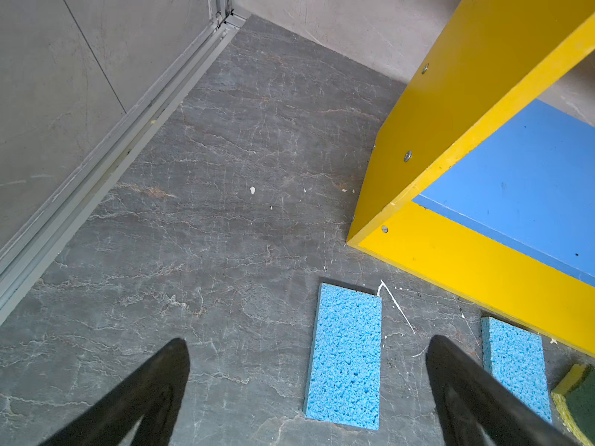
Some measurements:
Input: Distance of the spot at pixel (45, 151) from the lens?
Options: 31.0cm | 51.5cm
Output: 31.0cm
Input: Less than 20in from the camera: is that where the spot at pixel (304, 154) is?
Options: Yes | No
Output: Yes
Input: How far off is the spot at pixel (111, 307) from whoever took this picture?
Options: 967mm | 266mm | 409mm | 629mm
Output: 266mm
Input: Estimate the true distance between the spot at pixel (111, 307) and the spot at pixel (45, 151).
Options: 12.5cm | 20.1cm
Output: 20.1cm
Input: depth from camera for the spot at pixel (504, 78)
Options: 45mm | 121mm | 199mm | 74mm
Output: 121mm
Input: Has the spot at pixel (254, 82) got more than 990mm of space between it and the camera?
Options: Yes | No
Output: No
